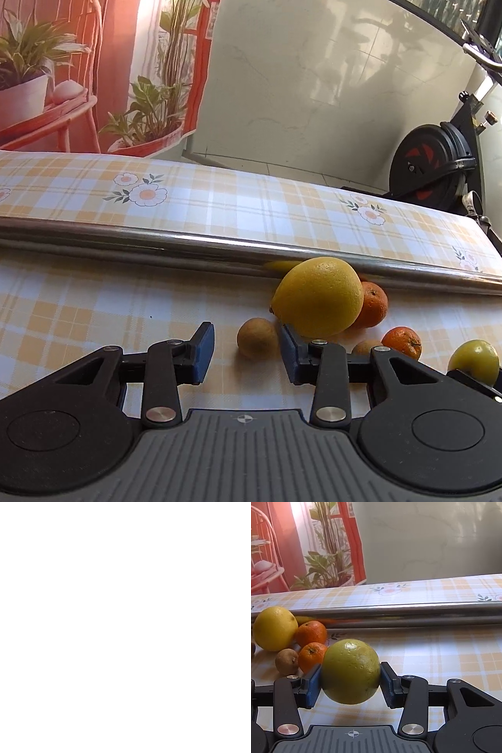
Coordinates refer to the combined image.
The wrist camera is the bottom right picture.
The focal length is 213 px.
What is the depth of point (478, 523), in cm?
103.9
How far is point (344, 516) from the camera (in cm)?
103.9
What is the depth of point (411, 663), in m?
0.20
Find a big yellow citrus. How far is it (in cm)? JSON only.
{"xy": [274, 628], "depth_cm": 23.9}
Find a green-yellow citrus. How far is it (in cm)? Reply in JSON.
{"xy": [350, 671], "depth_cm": 11.8}
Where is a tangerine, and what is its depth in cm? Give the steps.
Pixel: (312, 656)
Opposite edges: (298, 664), (326, 646)
Apparent size = sqrt((326 - 298)**2 + (664 - 646)**2) = 33 px
Real size ~ 3.4 cm
Depth = focal length * real size / apparent size = 213 * 3.4 / 33 = 21.9 cm
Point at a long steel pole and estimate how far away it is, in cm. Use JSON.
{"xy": [417, 612], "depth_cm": 23.3}
